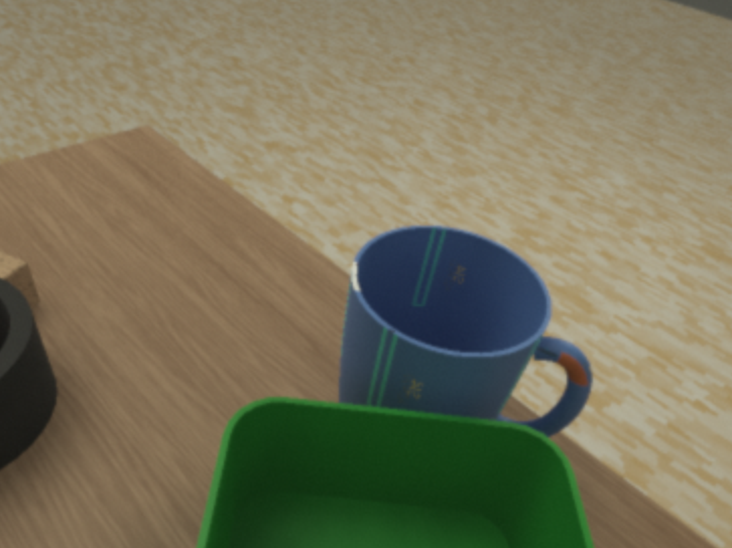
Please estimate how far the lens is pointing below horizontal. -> about 38°
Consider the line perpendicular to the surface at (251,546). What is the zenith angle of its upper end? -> about 0°
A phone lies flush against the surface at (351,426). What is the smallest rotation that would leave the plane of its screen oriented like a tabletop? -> about 90°
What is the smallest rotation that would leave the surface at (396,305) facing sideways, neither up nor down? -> about 3°
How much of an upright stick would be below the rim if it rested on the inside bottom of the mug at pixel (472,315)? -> about 87 mm
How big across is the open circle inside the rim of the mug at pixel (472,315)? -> about 77 mm
